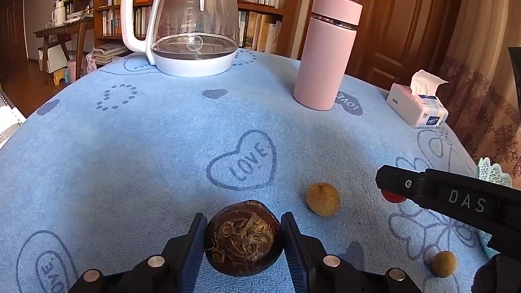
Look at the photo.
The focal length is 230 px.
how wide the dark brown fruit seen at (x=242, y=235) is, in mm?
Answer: About 38 mm.
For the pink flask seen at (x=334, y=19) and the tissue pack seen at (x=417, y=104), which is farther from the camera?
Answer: The tissue pack.
